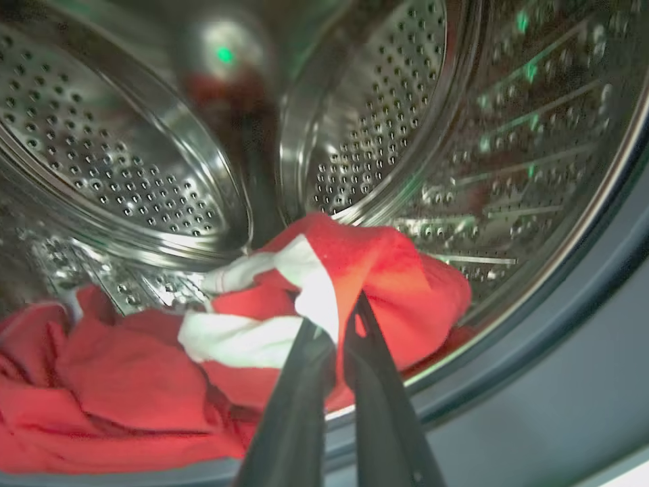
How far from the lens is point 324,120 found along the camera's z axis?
13.41 inches

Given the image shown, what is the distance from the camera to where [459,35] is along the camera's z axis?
0.934 feet

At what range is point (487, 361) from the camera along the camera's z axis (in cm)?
17.0

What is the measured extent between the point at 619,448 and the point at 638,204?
9.0 centimetres

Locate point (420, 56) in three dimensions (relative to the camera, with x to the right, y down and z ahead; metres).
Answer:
(0.091, -0.180, 0.309)

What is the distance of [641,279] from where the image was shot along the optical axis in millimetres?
112

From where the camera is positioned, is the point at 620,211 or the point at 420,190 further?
the point at 420,190

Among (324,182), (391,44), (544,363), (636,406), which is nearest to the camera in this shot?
(636,406)

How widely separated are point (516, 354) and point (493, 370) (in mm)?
15

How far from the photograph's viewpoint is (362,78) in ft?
1.054

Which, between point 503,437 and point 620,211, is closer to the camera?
point 620,211

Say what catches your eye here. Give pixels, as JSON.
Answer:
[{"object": "clothes", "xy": [119, 379]}, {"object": "drum", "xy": [119, 135]}]

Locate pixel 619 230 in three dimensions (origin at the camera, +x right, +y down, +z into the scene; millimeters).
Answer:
(114, -5, 119)

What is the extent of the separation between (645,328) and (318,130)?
0.996 ft

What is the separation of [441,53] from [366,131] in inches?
4.09

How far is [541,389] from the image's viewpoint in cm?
14.4

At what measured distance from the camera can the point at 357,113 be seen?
1.125 ft

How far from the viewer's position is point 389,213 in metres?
0.391
